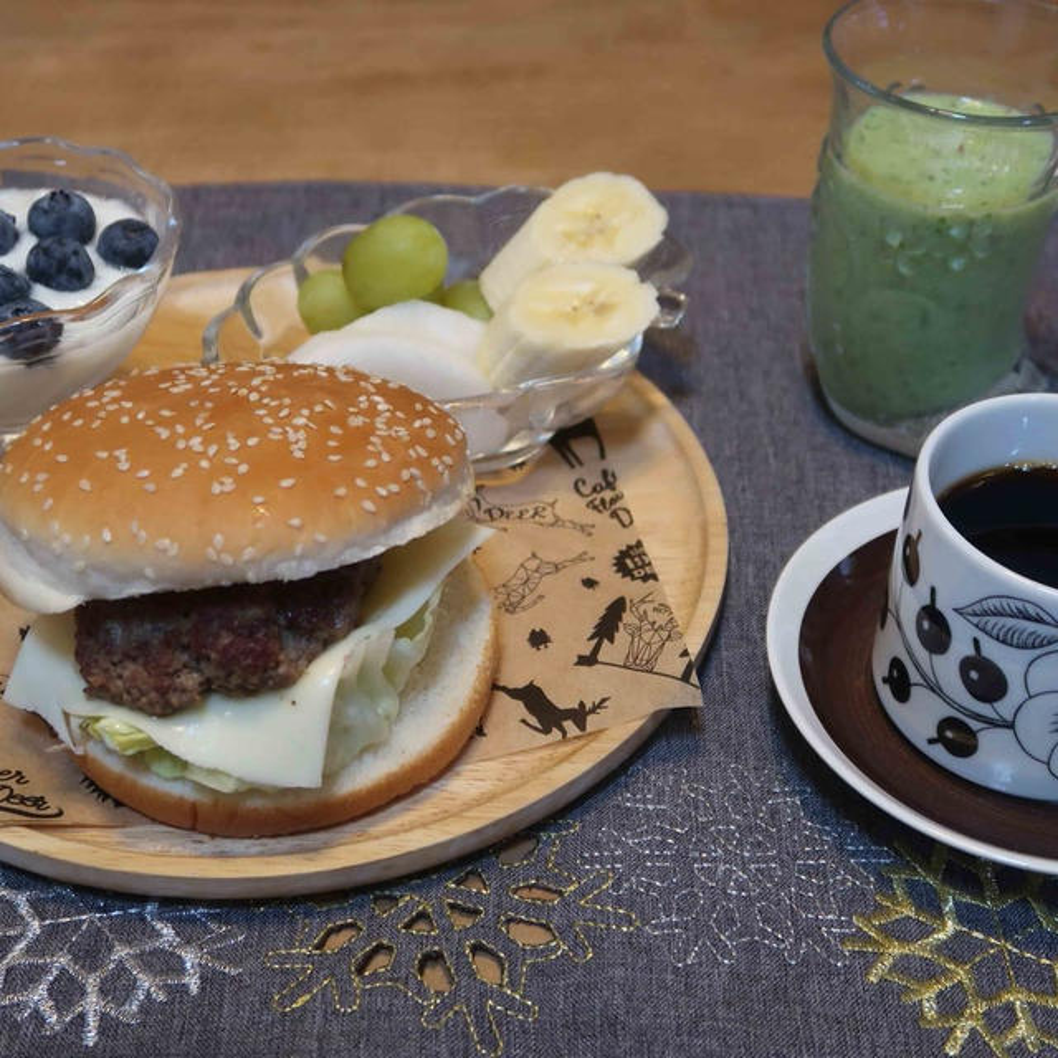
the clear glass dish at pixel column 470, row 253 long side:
5 inches.
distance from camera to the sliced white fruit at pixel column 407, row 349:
21 inches.
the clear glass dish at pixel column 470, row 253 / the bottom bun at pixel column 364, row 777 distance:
9 inches.
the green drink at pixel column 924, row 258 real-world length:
4 inches.
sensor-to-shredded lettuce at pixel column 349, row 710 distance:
17 inches.
